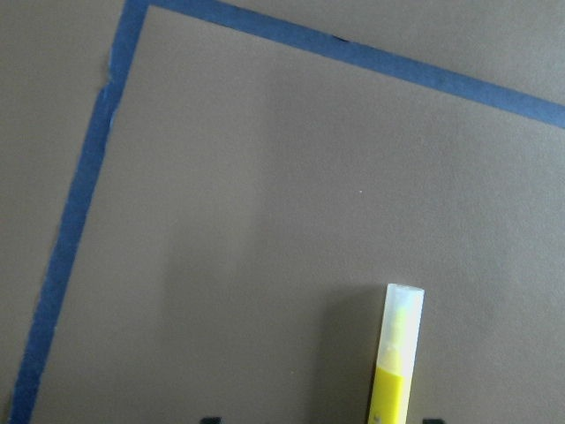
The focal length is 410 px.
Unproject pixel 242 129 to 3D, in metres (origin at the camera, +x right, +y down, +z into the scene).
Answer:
(-0.018, -0.036, 0.180)

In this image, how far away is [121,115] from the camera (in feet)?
0.576

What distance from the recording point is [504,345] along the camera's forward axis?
18.8 centimetres

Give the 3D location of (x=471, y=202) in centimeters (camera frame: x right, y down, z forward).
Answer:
(8.7, -0.4, 18.8)

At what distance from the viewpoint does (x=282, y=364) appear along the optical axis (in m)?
0.180

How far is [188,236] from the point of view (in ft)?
0.582

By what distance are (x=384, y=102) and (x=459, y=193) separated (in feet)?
0.178

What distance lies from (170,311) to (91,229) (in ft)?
0.160

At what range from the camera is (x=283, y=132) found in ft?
0.594

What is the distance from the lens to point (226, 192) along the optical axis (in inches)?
7.03

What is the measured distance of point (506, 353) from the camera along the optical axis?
0.188 metres

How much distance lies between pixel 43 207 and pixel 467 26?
20.5cm

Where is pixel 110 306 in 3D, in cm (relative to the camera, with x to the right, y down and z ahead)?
(-7.4, 4.1, 17.4)

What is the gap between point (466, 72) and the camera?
0.188 metres

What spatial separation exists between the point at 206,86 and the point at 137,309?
10.1 cm

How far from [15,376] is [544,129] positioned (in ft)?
0.851

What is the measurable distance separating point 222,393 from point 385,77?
15.8 centimetres

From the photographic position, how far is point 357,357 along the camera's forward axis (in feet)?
0.599
